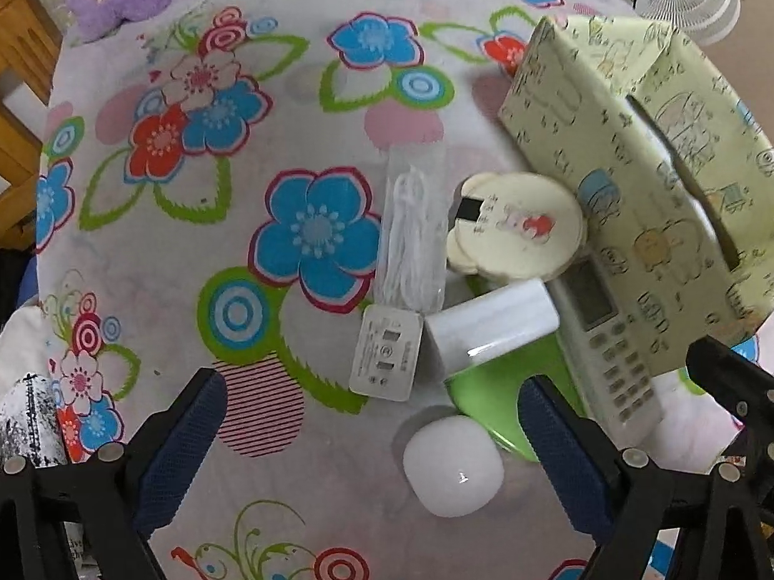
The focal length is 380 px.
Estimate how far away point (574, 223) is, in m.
0.190
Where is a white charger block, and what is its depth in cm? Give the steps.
Pixel: (471, 333)
Opposite edges: (481, 296), (504, 353)
Size in pixels = sqrt((504 - 481)^2 + (353 - 296)^2) = 61 px
Real size: about 2.6 cm
Depth = focal length * real size / size in pixels = 380 * 2.6 / 61 = 16.2 cm
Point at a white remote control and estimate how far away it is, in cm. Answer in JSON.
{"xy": [607, 366], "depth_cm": 17.1}
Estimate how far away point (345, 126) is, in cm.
24.9
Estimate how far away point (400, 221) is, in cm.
18.2
